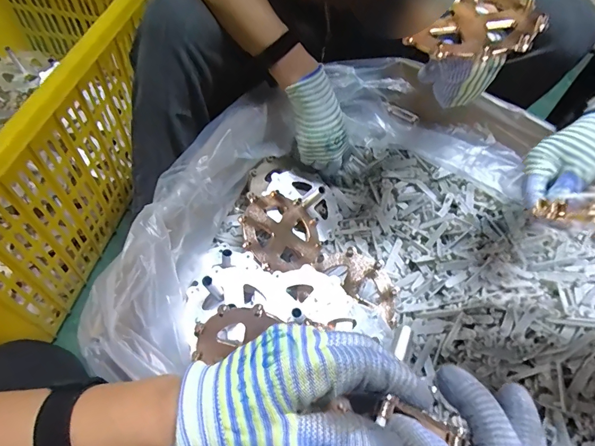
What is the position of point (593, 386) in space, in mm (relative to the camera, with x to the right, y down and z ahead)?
(333, 184, 458)

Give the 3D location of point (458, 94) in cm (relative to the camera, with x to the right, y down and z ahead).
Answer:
(18.4, -14.7, 46.4)

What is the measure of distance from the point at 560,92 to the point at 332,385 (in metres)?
0.710

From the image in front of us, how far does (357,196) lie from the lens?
2.293 ft

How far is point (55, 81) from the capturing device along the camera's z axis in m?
0.575

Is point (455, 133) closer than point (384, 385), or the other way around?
point (384, 385)

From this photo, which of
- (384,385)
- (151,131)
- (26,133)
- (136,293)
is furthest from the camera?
(151,131)

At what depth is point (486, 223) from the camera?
1.956 ft

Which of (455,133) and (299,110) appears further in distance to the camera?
(455,133)

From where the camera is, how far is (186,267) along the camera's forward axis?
524 mm

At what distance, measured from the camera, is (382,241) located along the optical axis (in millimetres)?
638

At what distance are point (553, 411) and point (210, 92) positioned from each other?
0.603 metres

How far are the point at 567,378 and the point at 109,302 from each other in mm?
519

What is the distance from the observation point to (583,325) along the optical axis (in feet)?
1.572

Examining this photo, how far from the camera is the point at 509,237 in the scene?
58.4 centimetres

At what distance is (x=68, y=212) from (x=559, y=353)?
30.95 inches

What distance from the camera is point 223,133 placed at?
54.6 centimetres

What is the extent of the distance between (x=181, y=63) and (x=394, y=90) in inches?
13.66

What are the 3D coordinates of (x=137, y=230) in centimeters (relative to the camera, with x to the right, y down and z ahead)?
(-17.6, 0.9, 42.3)

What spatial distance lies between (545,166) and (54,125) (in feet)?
2.171

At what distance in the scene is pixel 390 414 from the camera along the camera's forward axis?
0.691 feet

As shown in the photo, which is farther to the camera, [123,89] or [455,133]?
[123,89]

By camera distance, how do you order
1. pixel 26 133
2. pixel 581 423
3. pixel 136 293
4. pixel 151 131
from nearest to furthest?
1. pixel 136 293
2. pixel 581 423
3. pixel 26 133
4. pixel 151 131
